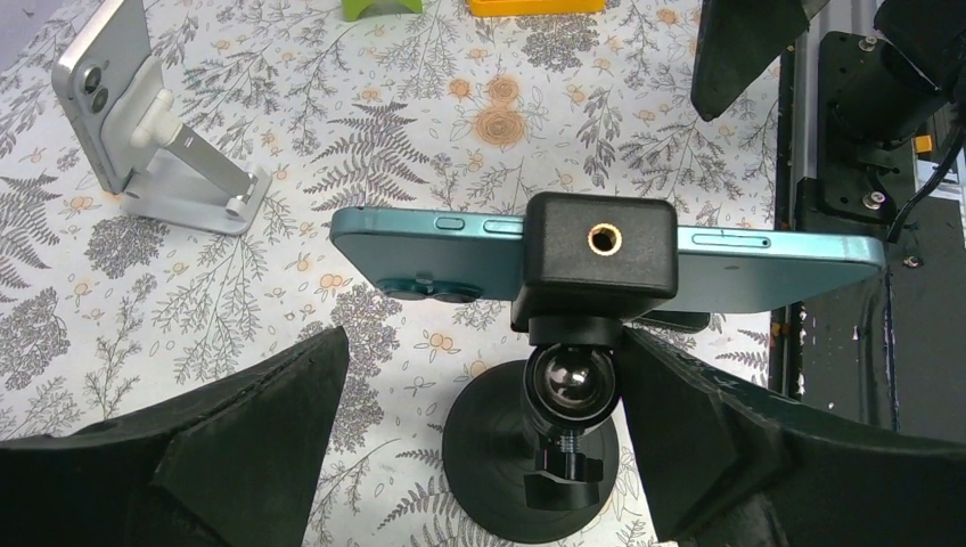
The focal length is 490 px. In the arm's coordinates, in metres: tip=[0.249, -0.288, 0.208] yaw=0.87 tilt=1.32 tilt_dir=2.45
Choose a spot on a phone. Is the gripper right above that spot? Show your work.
Phone: at (441, 255)
Where the gripper would land: (487, 429)
Error right in the image ≈ -0.009 m
Error up in the image ≈ 0.016 m
Image right, in the arm's axes = (cos(yaw), sin(yaw)) = (cos(0.87), sin(0.87)) = (0.645, 0.764)
Image up, in the arm's axes = (-sin(yaw), cos(yaw)) = (-0.764, 0.645)
Move = error right × image right + error up × image up = -0.009 × (0.645, 0.764) + 0.016 × (-0.764, 0.645) = (-0.018, 0.003) m
Target = tip + move = (0.249, -0.288) + (-0.018, 0.003) = (0.231, -0.285) m
Distance to move = √((-0.018)² + 0.003²) = 0.018 m
Lined up (within 0.02 m)? 0.018 < 0.02, so yes
